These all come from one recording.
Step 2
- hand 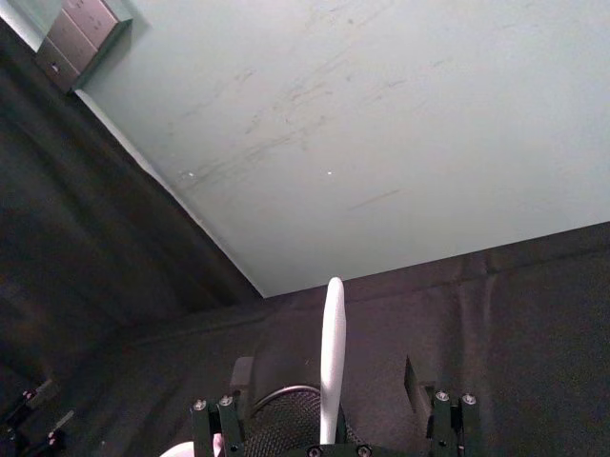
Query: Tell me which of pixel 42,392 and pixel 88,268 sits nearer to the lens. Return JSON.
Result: {"value": "pixel 42,392"}
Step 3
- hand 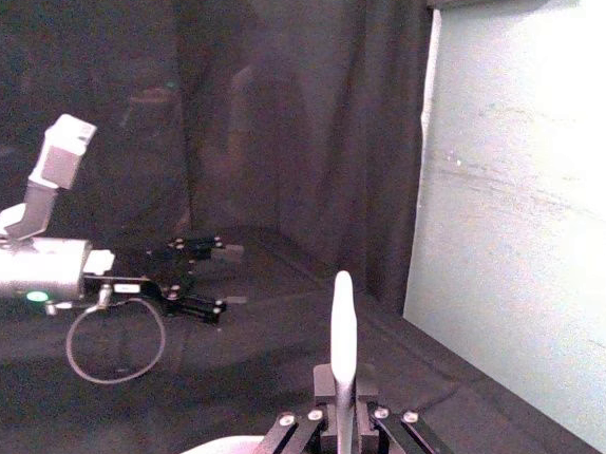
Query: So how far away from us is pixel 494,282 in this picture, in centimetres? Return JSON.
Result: {"value_cm": 80.3}
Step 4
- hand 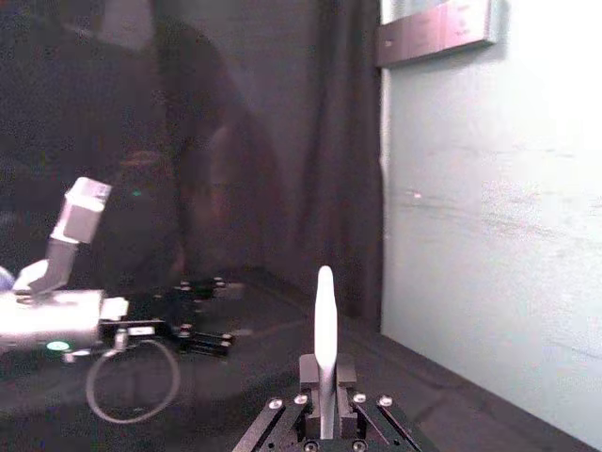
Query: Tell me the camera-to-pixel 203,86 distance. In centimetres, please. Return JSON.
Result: {"value_cm": 80.9}
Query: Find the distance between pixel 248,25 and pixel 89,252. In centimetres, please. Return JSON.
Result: {"value_cm": 59.9}
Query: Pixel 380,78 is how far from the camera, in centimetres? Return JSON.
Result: {"value_cm": 89.8}
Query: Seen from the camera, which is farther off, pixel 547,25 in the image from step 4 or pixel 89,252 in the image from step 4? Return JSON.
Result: {"value": "pixel 89,252 in the image from step 4"}
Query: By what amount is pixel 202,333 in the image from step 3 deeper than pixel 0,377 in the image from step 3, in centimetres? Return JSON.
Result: {"value_cm": 9.7}
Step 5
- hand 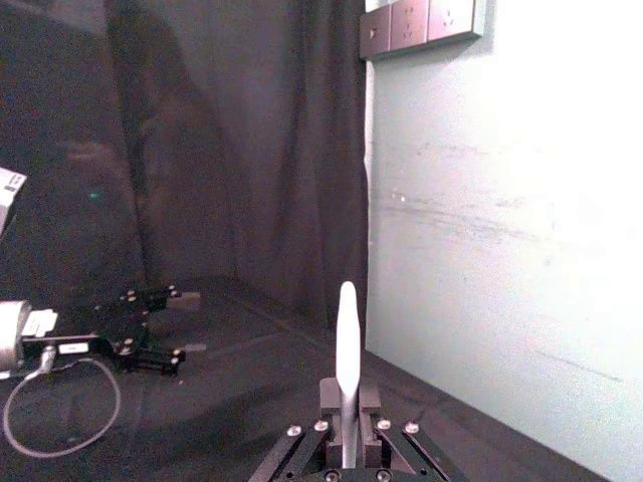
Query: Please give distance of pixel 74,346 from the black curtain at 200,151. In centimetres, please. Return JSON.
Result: {"value_cm": 56.3}
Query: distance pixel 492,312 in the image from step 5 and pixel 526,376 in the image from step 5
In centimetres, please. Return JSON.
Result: {"value_cm": 12.4}
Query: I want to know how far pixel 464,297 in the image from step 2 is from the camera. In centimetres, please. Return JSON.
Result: {"value_cm": 35.3}
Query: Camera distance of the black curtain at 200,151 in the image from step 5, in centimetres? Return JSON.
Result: {"value_cm": 83.2}
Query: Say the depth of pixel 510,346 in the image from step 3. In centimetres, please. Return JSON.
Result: {"value_cm": 78.9}
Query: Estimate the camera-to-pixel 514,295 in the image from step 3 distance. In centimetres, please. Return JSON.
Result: {"value_cm": 77.0}
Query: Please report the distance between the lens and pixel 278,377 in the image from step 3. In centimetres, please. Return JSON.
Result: {"value_cm": 45.0}
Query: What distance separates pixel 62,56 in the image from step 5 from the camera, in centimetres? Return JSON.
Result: {"value_cm": 67.1}
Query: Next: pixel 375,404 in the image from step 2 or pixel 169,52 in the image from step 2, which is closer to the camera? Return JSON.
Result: {"value": "pixel 375,404 in the image from step 2"}
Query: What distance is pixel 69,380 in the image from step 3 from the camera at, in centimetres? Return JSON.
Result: {"value_cm": 42.7}
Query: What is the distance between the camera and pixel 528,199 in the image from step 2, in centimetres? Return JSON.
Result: {"value_cm": 66.4}
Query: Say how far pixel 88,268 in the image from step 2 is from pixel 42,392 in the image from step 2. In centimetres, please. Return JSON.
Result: {"value_cm": 49.5}
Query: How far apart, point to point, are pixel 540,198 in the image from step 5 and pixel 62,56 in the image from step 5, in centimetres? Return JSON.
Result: {"value_cm": 84.2}
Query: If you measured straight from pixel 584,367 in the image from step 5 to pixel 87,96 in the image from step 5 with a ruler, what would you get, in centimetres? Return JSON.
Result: {"value_cm": 96.5}
